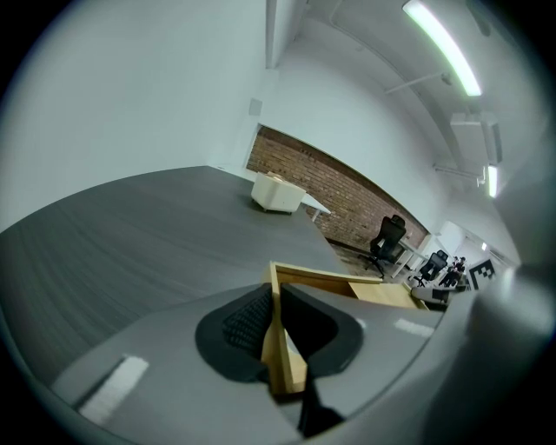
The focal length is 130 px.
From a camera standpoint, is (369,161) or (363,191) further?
(363,191)

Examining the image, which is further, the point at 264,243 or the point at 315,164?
the point at 315,164

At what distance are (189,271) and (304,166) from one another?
202.1 cm

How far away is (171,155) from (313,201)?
1.301 meters

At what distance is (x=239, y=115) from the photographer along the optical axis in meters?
1.131

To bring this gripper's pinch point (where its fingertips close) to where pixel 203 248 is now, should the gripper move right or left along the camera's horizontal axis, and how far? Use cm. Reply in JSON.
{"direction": "left", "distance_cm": 13.7}

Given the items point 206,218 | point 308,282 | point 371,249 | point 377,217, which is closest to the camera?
point 308,282

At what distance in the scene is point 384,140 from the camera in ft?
5.191

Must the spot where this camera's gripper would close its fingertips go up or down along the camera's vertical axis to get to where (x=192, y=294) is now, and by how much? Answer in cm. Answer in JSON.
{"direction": "down", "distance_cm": 4.0}

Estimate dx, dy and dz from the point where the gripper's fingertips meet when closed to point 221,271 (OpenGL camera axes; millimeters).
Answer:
(-93, -27, -83)

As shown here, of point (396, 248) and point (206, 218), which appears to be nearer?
point (206, 218)

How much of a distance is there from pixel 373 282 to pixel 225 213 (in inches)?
14.92

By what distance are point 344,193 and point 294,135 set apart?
125.7 centimetres

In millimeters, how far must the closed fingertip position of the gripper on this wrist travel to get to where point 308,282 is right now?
47

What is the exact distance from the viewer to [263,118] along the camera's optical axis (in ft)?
4.840

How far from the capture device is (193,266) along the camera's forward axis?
0.177 m

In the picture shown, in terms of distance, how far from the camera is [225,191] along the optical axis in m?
0.540

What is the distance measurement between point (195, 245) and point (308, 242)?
32.3 cm

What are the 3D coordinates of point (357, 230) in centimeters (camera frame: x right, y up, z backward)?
(166.3, -18.8, -238.1)

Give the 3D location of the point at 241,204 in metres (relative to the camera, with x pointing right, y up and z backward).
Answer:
(-0.125, 0.063, -0.479)

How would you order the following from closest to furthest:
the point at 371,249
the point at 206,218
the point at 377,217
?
the point at 206,218 → the point at 371,249 → the point at 377,217

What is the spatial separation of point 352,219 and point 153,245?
2.690 m

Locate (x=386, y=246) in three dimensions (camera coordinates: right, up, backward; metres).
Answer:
(1.887, -0.424, -1.815)

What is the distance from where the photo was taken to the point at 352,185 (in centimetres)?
201.9

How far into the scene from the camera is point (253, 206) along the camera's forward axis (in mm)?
517

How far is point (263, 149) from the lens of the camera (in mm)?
1752

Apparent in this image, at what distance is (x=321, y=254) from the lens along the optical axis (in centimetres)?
37.5
